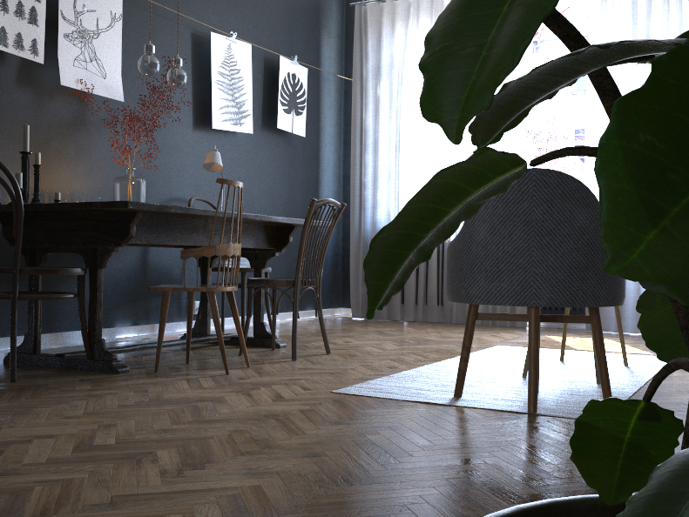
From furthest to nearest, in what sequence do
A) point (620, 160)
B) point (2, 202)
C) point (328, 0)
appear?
point (328, 0)
point (2, 202)
point (620, 160)

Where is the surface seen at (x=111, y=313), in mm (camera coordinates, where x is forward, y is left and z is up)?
(4680, 1396, -332)

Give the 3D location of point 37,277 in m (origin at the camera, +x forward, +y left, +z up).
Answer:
(3.54, 1.39, -0.08)

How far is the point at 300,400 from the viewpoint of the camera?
8.98 ft

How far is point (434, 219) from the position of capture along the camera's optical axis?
58cm

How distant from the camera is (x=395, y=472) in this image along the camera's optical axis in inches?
71.4

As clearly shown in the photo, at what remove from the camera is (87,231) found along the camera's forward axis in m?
3.43

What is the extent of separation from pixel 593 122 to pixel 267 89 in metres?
2.51

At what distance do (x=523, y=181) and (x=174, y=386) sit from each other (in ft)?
5.03

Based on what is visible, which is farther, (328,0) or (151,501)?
(328,0)

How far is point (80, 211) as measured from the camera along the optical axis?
131 inches

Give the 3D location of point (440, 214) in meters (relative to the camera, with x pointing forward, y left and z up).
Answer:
(0.58, -0.07, 0.03)

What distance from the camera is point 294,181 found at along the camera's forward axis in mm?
6396

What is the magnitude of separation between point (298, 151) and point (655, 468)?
615 cm

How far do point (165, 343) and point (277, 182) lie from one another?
2396 millimetres

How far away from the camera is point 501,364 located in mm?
3776

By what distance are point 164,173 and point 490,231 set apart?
3002 millimetres

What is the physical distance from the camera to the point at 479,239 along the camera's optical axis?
8.66 ft

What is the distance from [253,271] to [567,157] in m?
2.95

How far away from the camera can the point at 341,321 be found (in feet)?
21.1

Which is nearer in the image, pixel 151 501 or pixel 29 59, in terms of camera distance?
pixel 151 501

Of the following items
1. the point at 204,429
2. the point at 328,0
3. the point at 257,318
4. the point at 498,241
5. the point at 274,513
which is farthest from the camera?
the point at 328,0
